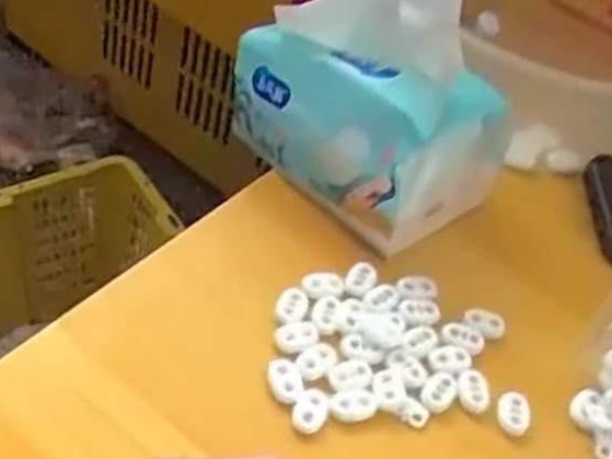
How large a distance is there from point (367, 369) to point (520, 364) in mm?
86

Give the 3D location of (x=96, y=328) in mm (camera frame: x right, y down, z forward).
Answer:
(-96, 45, 378)

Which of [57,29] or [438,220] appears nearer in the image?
[438,220]

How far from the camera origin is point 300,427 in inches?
15.12

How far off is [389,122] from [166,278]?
5.47 inches

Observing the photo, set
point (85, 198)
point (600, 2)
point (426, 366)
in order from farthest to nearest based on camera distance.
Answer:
1. point (85, 198)
2. point (600, 2)
3. point (426, 366)

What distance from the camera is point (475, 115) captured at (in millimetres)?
454

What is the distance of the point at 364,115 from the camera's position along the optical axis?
17.55 inches

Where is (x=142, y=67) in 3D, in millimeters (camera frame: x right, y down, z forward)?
(-220, -218, 1116)

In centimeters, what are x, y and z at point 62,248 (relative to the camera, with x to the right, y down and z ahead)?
(-26.5, 2.0, 89.6)

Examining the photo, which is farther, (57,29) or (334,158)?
(57,29)

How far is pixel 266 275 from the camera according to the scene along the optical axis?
1.409 ft

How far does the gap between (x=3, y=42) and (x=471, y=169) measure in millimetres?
966

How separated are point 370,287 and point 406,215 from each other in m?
0.04

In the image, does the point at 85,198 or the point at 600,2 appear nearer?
the point at 600,2

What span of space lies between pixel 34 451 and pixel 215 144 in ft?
2.80

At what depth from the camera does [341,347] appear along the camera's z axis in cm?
41.5

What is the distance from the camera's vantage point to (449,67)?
44.4 centimetres

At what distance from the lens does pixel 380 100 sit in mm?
435

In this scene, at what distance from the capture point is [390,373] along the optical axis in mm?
410

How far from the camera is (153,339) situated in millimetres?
377

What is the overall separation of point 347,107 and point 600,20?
305mm

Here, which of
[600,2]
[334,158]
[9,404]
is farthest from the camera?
[600,2]
